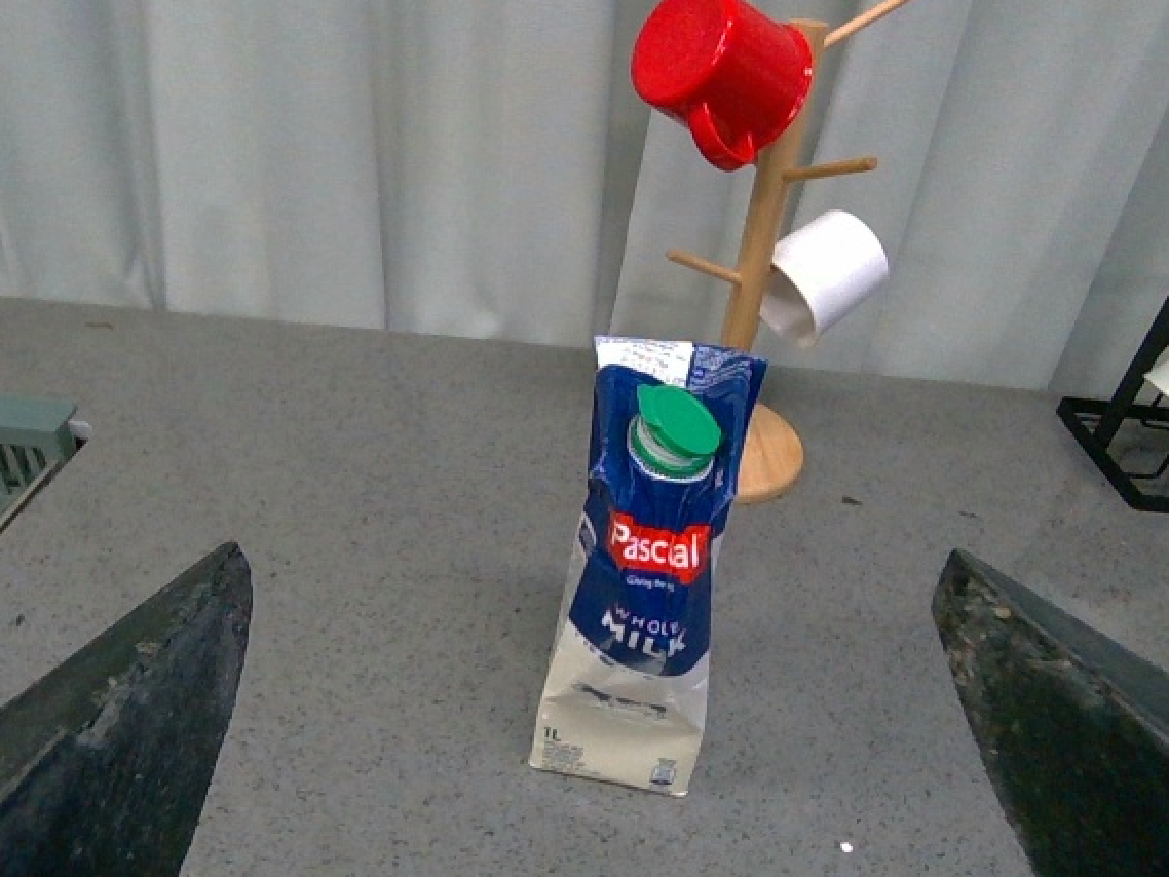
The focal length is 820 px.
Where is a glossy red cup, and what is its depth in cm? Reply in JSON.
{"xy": [724, 68], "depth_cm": 39.4}
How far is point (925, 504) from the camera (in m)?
0.567
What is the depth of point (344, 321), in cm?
73.5
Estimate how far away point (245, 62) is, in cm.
61.6
